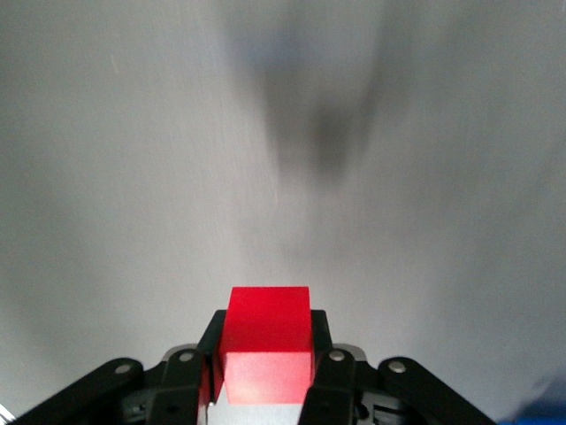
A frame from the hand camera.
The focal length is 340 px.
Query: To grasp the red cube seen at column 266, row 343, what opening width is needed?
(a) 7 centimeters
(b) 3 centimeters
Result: b
